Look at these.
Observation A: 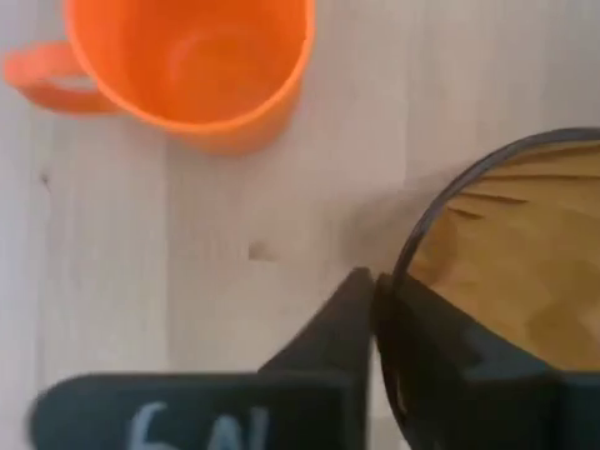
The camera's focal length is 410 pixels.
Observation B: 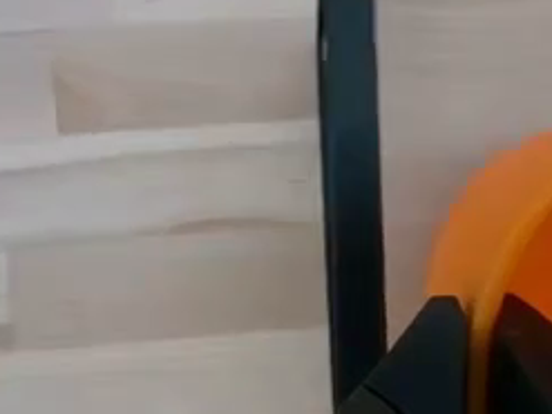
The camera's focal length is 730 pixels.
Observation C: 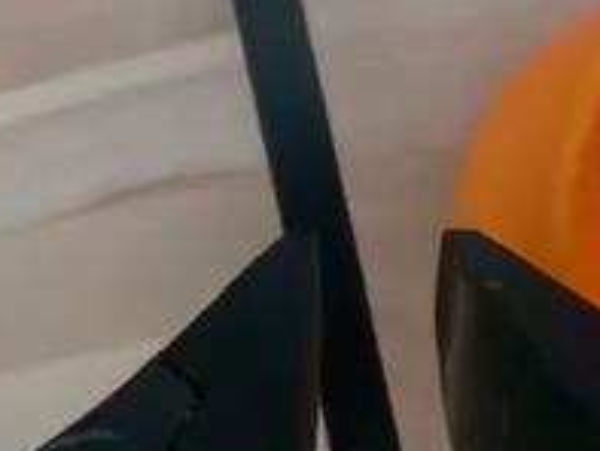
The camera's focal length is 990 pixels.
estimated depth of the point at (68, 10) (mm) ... 328
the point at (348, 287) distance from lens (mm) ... 156
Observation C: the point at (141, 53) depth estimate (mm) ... 329
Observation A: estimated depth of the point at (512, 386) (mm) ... 43
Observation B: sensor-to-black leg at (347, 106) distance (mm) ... 152
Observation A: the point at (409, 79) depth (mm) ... 242
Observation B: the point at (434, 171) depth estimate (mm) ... 181
